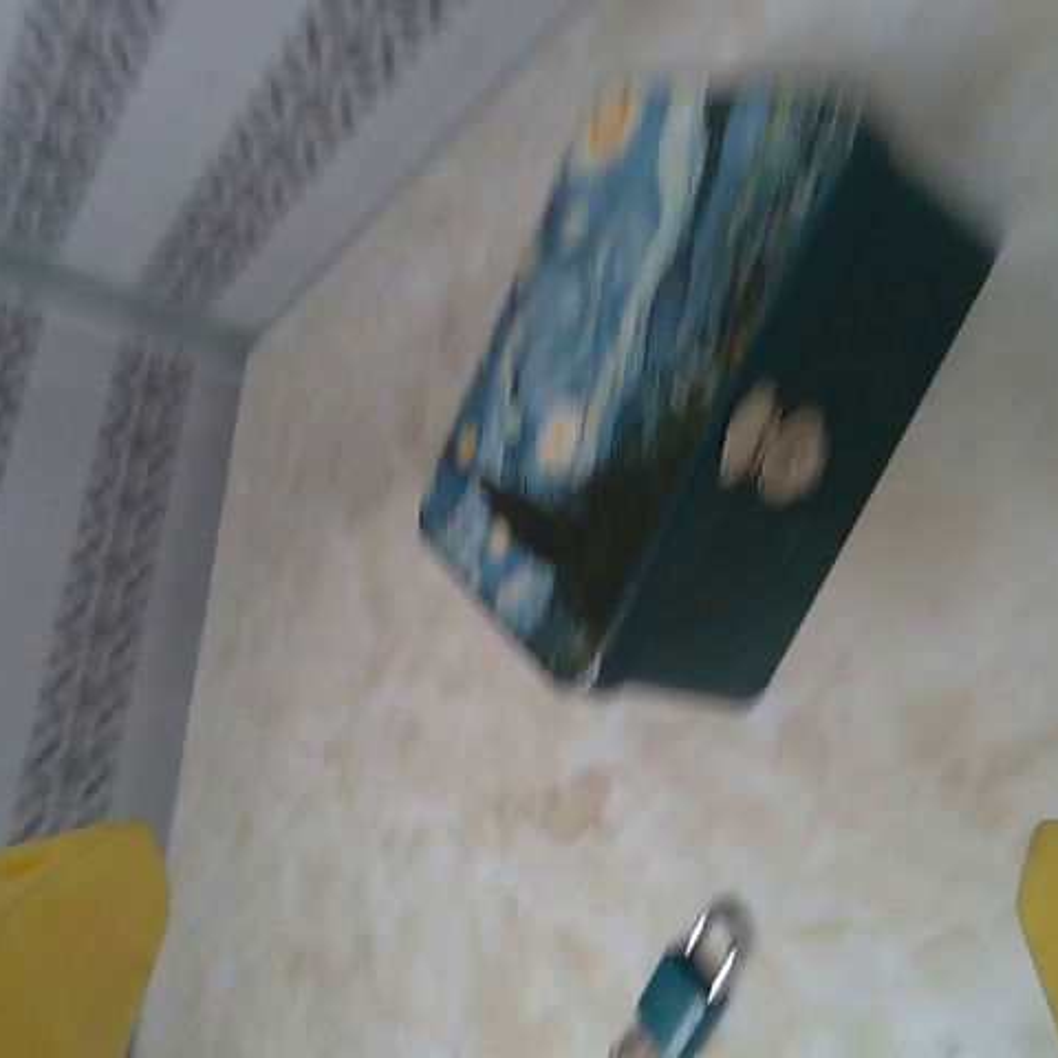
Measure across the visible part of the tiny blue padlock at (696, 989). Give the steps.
Physical span ≈ 2.3 cm
Endpoints: (657, 969), (723, 1004)
Span in pixels = √((723 - 657)² + (1004 - 969)²) = 75 px
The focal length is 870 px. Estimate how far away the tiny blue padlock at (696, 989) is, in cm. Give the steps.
Distance = focal length · physical span / span in pixels = 870 · 2.3 / 75 = 26.7 cm
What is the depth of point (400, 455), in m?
0.532
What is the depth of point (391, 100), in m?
0.601
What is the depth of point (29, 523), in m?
0.743
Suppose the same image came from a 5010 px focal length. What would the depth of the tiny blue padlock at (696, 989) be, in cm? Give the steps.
Distance = focal length · physical span / span in pixels = 5010 · 2.3 / 75 = 153.6 cm
